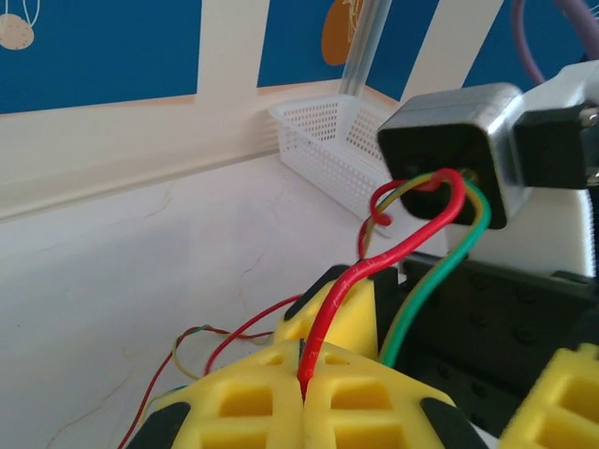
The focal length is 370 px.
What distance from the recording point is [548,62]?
58.9 centimetres

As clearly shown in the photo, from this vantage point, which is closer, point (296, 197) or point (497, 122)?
point (497, 122)

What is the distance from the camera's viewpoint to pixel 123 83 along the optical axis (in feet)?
1.621

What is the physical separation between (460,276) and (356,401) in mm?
86

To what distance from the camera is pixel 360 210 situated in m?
0.617

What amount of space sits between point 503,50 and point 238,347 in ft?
2.110

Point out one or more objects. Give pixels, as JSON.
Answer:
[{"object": "green cable", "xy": [421, 290]}, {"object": "red cable", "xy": [374, 267]}, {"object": "basket", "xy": [323, 140]}]

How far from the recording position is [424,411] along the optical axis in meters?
0.060

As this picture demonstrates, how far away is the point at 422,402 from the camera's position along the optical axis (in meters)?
0.062

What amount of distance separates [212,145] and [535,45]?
1.864 ft

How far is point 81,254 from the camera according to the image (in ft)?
1.470

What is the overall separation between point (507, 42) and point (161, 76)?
568mm

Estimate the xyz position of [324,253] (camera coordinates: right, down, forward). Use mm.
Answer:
(36, 43, 548)

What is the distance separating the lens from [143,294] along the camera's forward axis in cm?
42.3

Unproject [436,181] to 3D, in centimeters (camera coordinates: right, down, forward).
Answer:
(4.5, -1.4, 12.2)

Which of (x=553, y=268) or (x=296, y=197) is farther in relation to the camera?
(x=296, y=197)

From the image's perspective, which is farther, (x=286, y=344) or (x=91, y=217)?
(x=91, y=217)

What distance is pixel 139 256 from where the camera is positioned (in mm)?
465
